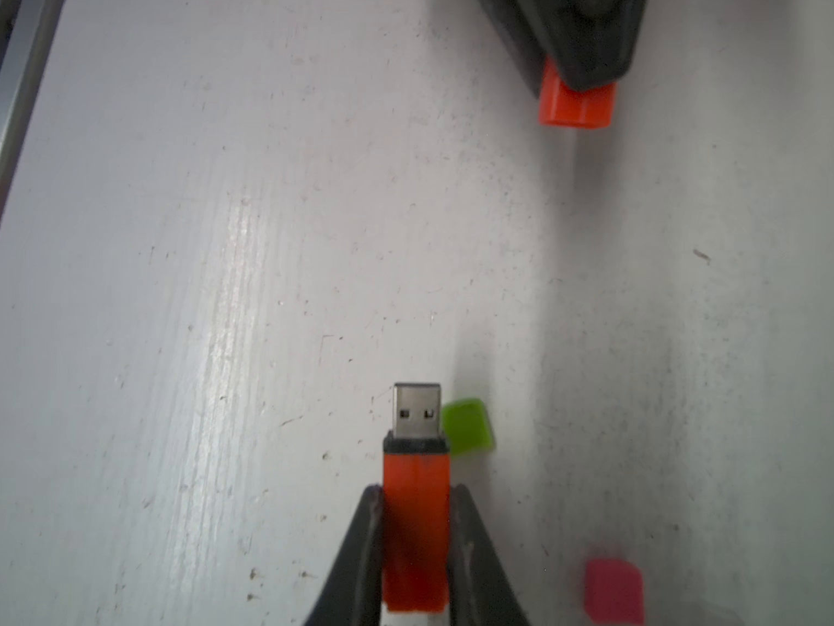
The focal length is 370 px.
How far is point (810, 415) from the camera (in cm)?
15.8
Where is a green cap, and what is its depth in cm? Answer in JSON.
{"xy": [468, 426], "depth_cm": 13.6}
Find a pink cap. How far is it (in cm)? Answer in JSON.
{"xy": [614, 589], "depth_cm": 13.3}
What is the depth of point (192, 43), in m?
0.158
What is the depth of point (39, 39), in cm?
15.2
